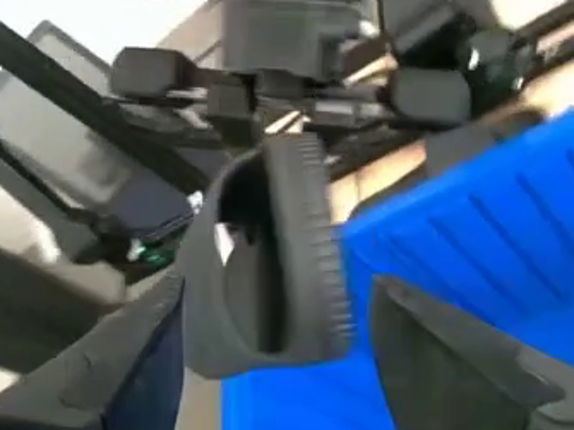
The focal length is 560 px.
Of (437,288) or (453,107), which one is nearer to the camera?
(453,107)

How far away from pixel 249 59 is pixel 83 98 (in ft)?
1.491

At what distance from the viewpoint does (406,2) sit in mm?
289

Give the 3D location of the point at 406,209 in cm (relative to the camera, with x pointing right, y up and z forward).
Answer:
(8.3, 0.4, 40.3)

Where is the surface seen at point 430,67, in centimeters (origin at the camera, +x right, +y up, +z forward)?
(7.6, 7.9, 30.3)

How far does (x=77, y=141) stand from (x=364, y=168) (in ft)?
4.938

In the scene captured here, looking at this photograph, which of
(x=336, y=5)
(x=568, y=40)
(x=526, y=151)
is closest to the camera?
(x=336, y=5)

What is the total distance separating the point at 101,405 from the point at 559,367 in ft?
0.182

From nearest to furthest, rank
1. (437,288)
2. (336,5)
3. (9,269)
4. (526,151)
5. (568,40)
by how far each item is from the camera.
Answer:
(336,5) < (526,151) < (437,288) < (568,40) < (9,269)

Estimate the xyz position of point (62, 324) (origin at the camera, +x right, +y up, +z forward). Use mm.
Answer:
(-1012, -494, 2415)

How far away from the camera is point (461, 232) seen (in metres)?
0.415

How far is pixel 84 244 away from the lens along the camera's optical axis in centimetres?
88.5

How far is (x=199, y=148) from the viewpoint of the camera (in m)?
0.727

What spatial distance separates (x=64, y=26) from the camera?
6.075 feet

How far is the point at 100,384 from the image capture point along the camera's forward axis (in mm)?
62

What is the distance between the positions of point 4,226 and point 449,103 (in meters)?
2.353

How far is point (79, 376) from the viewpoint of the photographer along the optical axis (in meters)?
0.064

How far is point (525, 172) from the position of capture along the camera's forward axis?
38.0cm

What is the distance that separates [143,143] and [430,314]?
2.178 feet

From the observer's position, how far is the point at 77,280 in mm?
2475

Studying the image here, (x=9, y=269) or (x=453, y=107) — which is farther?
(x=9, y=269)

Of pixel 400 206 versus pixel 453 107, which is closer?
pixel 453 107

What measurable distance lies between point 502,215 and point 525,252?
0.176ft
